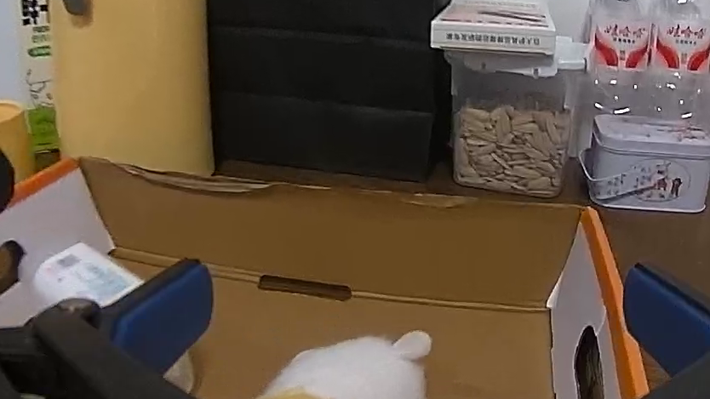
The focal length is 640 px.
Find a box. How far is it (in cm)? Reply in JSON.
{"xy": [643, 164], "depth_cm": 50.3}
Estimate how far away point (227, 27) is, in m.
0.575
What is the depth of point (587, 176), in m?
0.524
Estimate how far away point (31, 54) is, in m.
0.547
